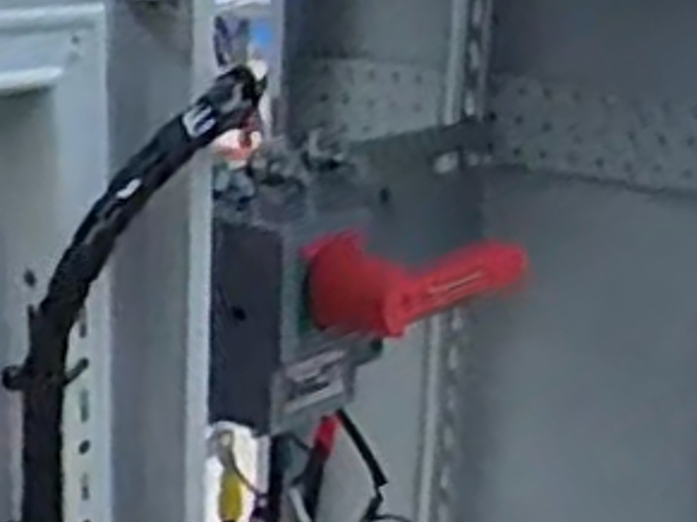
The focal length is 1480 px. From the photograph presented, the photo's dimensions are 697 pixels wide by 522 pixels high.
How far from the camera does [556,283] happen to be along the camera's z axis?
95.5 centimetres

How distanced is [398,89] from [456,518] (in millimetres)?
308

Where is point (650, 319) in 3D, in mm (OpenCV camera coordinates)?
(182, 37, 928)

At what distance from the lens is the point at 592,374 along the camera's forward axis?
97.6 centimetres

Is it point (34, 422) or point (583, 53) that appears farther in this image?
point (583, 53)

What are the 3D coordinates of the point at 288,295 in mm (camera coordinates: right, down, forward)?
(-29, 17, 722)

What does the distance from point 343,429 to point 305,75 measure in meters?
0.314

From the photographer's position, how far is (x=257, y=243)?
0.712 m

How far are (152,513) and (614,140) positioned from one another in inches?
21.92

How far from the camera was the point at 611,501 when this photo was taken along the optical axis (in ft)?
3.308

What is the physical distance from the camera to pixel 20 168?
395 mm

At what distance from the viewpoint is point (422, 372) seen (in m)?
1.038

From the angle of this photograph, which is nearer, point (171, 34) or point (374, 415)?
point (171, 34)

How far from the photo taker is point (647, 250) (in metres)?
0.918

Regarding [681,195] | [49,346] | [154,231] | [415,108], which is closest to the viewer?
[49,346]

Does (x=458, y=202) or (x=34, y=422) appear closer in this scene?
(x=34, y=422)

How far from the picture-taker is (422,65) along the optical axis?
993 mm

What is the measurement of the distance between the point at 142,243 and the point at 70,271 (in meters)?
0.055

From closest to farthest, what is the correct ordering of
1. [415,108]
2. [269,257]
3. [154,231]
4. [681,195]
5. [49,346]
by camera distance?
[49,346] → [154,231] → [269,257] → [681,195] → [415,108]

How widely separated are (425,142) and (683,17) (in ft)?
0.611

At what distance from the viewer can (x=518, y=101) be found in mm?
979

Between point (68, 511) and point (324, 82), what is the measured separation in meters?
0.698

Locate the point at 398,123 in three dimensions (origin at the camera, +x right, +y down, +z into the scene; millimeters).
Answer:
(33, -93, 1032)
